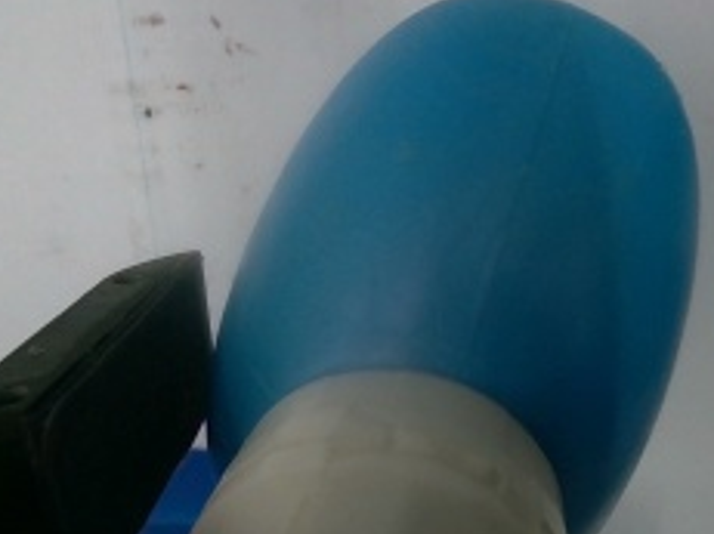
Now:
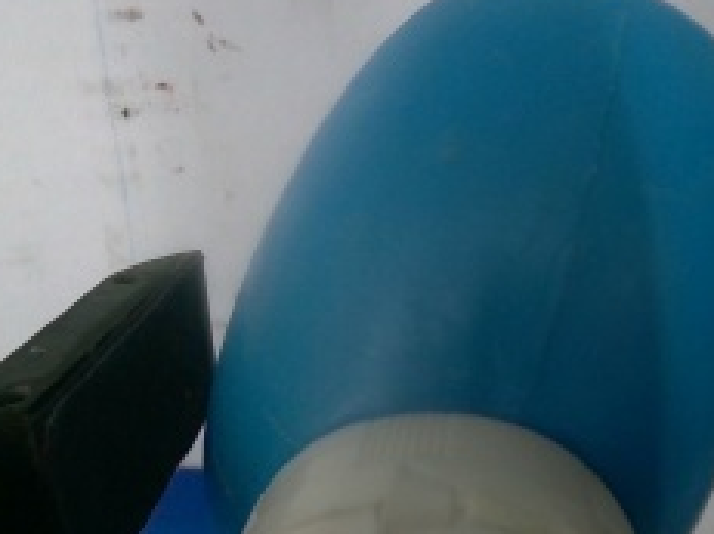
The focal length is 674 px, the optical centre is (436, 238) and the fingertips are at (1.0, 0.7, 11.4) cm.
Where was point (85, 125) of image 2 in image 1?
[110, 124]
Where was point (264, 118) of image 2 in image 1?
[278, 117]
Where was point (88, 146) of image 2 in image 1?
[113, 144]
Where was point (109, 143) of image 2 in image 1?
[133, 141]
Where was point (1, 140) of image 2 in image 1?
[33, 138]
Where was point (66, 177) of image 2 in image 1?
[93, 173]
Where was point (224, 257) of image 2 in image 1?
[235, 245]
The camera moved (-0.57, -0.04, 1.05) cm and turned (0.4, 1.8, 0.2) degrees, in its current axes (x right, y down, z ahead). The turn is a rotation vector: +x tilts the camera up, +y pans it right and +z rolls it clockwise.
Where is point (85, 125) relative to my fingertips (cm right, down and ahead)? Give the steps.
In image 1: (110, 124)
Lens distortion: small
Corrected for the turn = (110, 124) rotated by (-0.4, -1.8, -0.2) degrees = (83, 128)
Disparity in y = 128 - 125 = 3 px, too small to triangulate
Estimated depth ≈ 22.5 cm
Right of the camera = (x - centre x) × depth / focal length = (85 - 436) × 22.5 / 674 = -11.7 cm
Down from the camera = (y - centre y) × depth / focal length = (125 - 238) × 22.5 / 674 = -3.8 cm
From the fingertips = (right, down, depth) - fingertips = (-11.7, -3.8, 22.5) - (1.0, 0.7, 11.4) = (-12.7, -4.5, 11.1) cm
Between the fingers? no
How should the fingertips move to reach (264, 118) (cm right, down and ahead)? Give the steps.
In image 1: (278, 117)
Lens distortion: small
Corrected for the turn = (278, 117) rotated by (-0.4, -1.8, -0.2) degrees = (255, 122)
Disparity in x = 255 - 264 = -9 px, too small to triangulate
Estimated depth ≈ 21.8 cm
Right of the camera = (x - centre x) × depth / focal length = (264 - 436) × 21.8 / 674 = -5.6 cm
Down from the camera = (y - centre y) × depth / focal length = (118 - 238) × 21.8 / 674 = -3.9 cm
From the fingertips = (right, down, depth) - fingertips = (-5.6, -3.9, 21.8) - (1.0, 0.7, 11.4) = (-6.6, -4.6, 10.4) cm
Between the fingers? no
